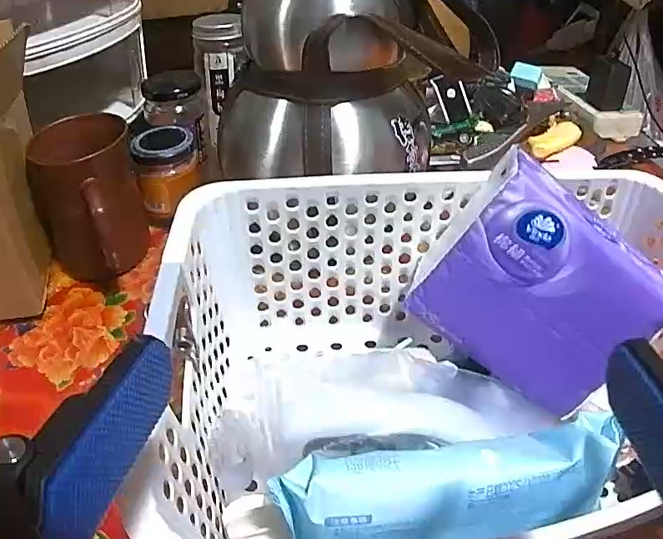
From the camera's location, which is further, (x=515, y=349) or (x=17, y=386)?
(x=17, y=386)

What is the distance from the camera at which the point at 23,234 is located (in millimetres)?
334

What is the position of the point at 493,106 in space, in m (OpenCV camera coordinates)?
(0.177, -0.177, 0.523)

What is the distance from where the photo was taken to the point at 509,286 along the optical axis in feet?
0.791

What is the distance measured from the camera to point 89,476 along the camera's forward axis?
0.273 ft

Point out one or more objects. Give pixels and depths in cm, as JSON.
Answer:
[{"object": "light blue wet-wipe pack", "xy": [445, 487], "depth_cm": 17.4}, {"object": "steel kettle", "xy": [337, 78], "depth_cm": 31.2}, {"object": "purple tissue pack", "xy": [535, 279], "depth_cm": 23.5}, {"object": "brown mug", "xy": [86, 196], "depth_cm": 33.6}]

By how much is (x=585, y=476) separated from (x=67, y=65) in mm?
466

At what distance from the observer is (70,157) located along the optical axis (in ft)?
1.238

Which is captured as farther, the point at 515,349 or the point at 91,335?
the point at 91,335

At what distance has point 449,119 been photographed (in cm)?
50.2

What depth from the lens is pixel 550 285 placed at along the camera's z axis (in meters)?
0.234

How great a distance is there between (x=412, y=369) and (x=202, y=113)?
0.335 meters

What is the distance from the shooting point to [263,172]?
1.132 feet

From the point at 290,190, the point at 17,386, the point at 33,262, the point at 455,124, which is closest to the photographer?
the point at 290,190

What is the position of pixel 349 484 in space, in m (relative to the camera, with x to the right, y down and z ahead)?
(0.005, 0.079, 0.176)

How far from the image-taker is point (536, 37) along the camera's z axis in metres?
0.908

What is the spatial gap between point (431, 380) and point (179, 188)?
28.5 centimetres

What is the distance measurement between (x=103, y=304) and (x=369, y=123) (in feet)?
0.804
